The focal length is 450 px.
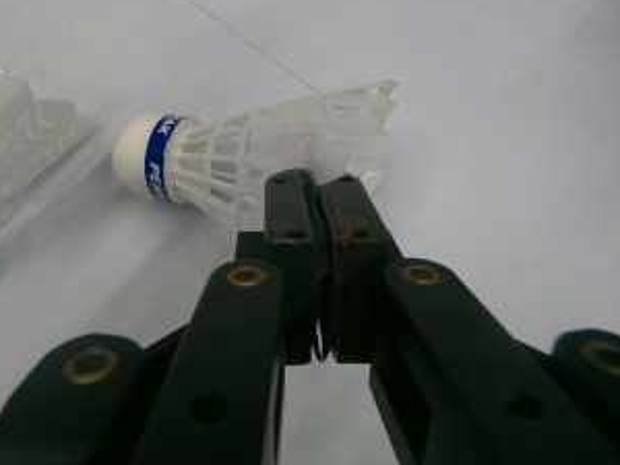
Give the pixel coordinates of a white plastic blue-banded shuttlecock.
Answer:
[240,160]

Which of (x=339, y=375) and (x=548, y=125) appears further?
(x=548, y=125)

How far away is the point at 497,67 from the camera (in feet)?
0.575

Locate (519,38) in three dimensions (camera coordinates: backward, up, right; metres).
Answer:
(-0.180, 0.076, 0.082)

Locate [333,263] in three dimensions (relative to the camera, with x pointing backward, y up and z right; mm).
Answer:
(-89, -6, 5)

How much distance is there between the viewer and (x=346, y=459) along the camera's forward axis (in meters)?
0.137

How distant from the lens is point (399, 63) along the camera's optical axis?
169 millimetres

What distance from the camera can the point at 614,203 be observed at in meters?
0.171

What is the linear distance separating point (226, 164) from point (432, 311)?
6.6 centimetres

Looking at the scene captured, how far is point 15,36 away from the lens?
0.146 meters

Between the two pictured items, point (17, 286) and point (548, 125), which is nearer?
point (17, 286)

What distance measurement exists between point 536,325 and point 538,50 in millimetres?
106

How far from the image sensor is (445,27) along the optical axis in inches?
6.89

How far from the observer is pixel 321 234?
0.096m

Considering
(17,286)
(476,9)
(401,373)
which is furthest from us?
(476,9)

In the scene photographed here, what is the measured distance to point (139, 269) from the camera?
13.8 cm

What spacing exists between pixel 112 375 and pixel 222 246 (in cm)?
8.7

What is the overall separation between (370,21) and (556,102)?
0.078 m
